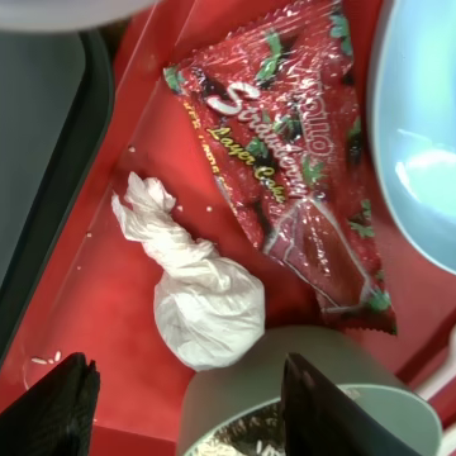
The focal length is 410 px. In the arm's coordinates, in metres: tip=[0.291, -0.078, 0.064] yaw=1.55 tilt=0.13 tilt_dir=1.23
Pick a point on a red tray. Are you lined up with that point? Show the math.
Red tray: at (89, 316)
Spot straight below the gripper: (167, 248)
Offset right in the picture ≈ -0.033 m
Offset up in the picture ≈ -0.042 m
Picture right, in the arm's axes = (cos(yaw), sin(yaw)) = (cos(1.55), sin(1.55)) = (0.021, 1.000)
Picture up, in the arm's axes = (-sin(yaw), cos(yaw)) = (-1.000, 0.021)
Move = offset right × picture right + offset up × picture up = -0.033 × (0.021, 1.000) + (-0.042) × (-1.000, 0.021) = (0.041, -0.034) m
Goal = tip + move = (0.291, -0.078) + (0.041, -0.034) = (0.332, -0.112) m
Length of the move = √(0.041² + (-0.034)²) = 0.053 m
Lined up (within 0.02 m)? 0.053 ≥ 0.02, so no
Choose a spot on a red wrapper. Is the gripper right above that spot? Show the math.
Red wrapper: at (262, 88)
Spot straight below the gripper: (167, 248)
Offset right in the picture ≈ 0.032 m
Offset up in the picture ≈ 0.053 m
Picture right, in the arm's axes = (cos(yaw), sin(yaw)) = (cos(1.55), sin(1.55)) = (0.021, 1.000)
Picture up, in the arm's axes = (-sin(yaw), cos(yaw)) = (-1.000, 0.021)
Move = offset right × picture right + offset up × picture up = 0.032 × (0.021, 1.000) + 0.053 × (-1.000, 0.021) = (-0.052, 0.033) m
Goal = tip + move = (0.291, -0.078) + (-0.052, 0.033) = (0.239, -0.045) m
Length of the move = √((-0.052)² + 0.033²) = 0.062 m
Lined up (within 0.02 m)? 0.062 ≥ 0.02, so no
